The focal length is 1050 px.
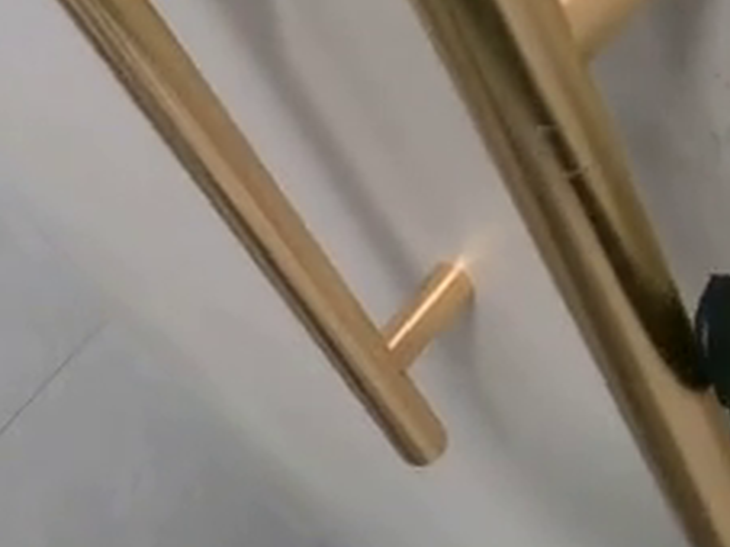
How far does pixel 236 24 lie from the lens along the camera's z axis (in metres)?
0.213

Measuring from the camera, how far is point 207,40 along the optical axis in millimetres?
226

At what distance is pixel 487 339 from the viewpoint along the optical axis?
0.257 meters

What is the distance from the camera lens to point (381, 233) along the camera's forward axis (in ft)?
0.803

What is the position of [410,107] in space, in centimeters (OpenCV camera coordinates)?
(0.7, -3.0, 19.5)

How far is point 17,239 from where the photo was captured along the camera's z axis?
1.703 feet

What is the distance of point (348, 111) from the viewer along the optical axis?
0.687ft

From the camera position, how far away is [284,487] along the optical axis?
66.4 cm

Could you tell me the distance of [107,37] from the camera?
160 millimetres

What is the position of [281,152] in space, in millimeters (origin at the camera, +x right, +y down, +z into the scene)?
(-20, -28, 246)

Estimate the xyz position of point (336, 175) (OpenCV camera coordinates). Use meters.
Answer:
(-0.007, -0.022, 0.237)

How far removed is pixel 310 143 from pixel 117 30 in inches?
3.07

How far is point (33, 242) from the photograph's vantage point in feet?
1.727
